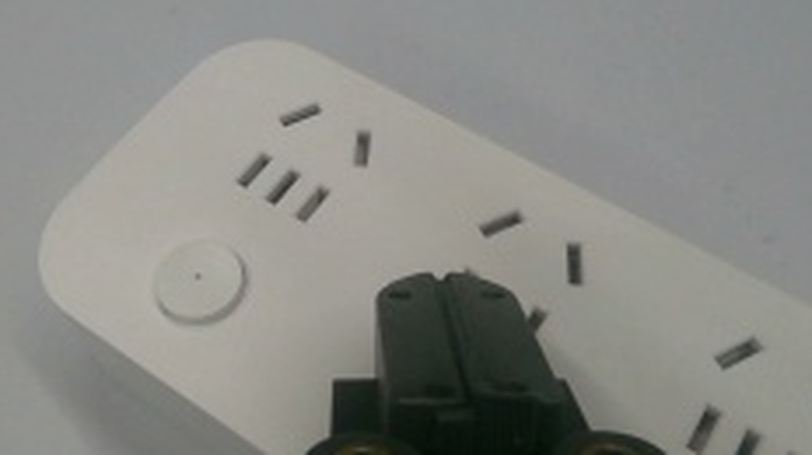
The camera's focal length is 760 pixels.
Which edge of the photo, left or right, is the round button at (201,285) nearer to?
(A) right
(B) left
B
Rotate this picture by 180°. Which side is the round button at (201,285) on relative to the power strip, left or right?
(A) right
(B) left
A
